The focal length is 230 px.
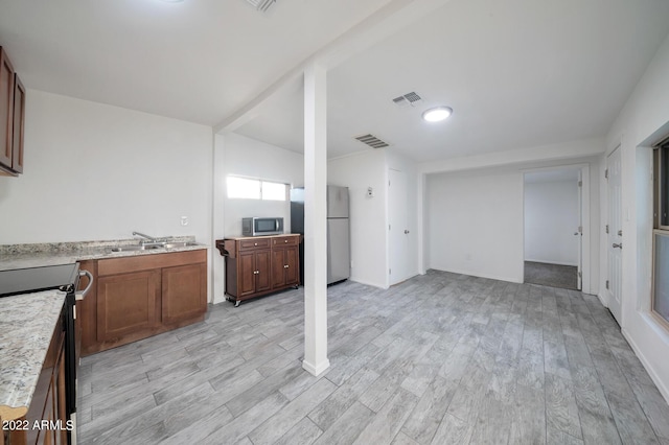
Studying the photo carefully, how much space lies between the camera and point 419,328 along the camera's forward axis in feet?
8.50

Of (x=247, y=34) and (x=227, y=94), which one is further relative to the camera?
(x=227, y=94)

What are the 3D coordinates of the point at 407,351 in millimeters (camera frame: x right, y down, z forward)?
(670, 1191, 2152)

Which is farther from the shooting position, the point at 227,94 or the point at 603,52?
the point at 227,94

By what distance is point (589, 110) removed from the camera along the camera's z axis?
2535mm

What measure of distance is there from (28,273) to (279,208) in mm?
2971

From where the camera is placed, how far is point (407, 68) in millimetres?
1929

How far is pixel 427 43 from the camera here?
1.67m

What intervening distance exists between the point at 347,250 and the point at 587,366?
3179 millimetres

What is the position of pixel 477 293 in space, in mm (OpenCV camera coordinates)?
(2347, 1161, 3836)

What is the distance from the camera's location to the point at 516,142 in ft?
11.7

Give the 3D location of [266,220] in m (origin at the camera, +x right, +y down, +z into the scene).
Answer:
(-1.08, -0.02, 3.69)

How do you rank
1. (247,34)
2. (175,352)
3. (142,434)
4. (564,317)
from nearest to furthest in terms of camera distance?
(142,434) → (247,34) → (175,352) → (564,317)

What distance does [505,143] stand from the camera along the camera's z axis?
3629 mm

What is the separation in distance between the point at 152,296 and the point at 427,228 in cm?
511

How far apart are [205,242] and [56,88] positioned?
211 cm

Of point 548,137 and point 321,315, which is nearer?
point 321,315

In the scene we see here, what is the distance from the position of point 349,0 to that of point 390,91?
983 millimetres

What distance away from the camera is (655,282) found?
6.58ft

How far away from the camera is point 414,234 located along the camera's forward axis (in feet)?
16.3

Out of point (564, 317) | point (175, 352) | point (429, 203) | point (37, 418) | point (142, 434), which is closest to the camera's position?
point (37, 418)

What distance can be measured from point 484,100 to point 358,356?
2.80 m

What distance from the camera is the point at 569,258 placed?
5.98m
